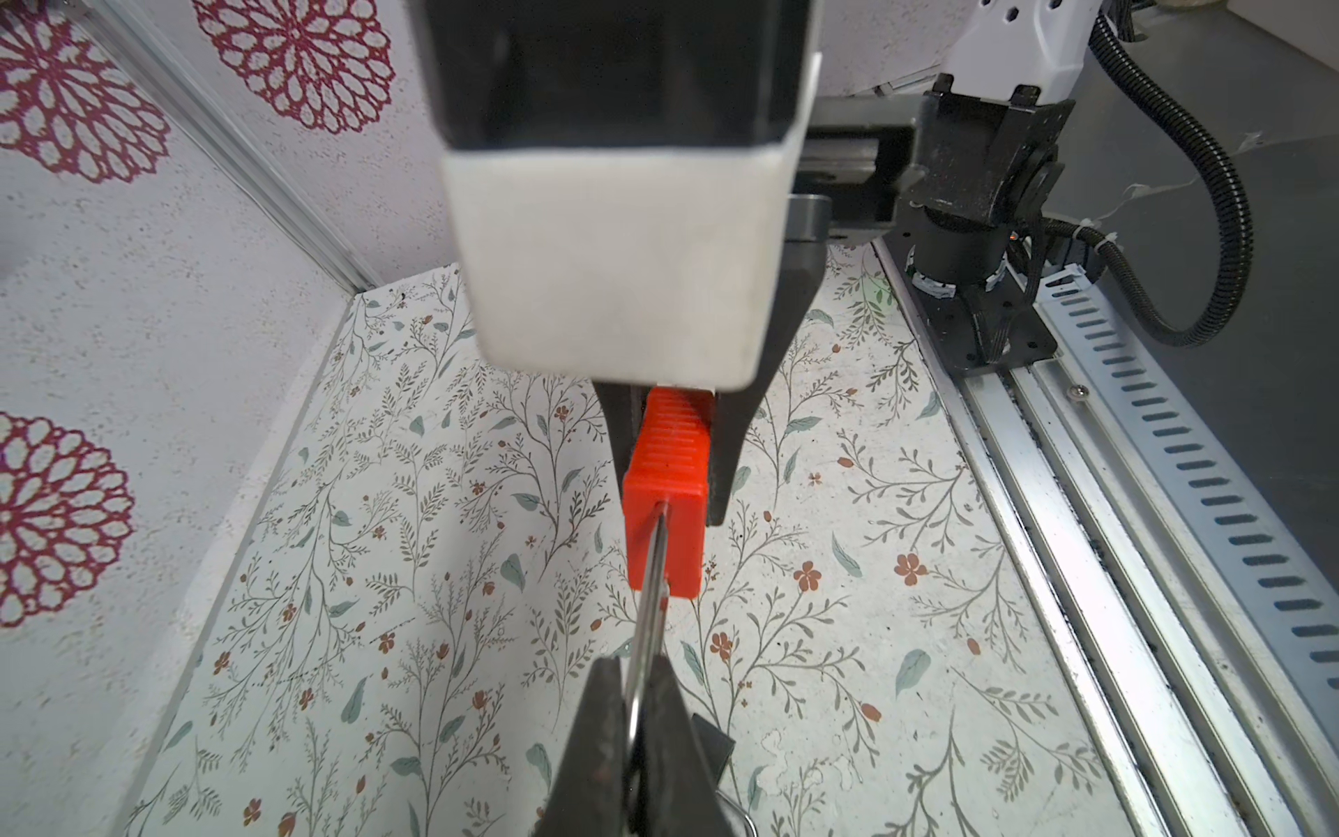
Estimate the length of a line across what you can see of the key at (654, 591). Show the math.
Actual size ≈ 5.0 cm
Opposite edges: (630, 753), (667, 504)
Size in the image = √((667 − 630)² + (753 − 504)²) = 252 px
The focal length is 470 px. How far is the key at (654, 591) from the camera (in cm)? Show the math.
Distance from the camera = focal length × actual size / size in the image = 470 × 5.0 / 252 = 9.3 cm
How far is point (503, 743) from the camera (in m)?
0.332
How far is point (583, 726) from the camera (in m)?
0.073
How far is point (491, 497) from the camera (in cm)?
45.0
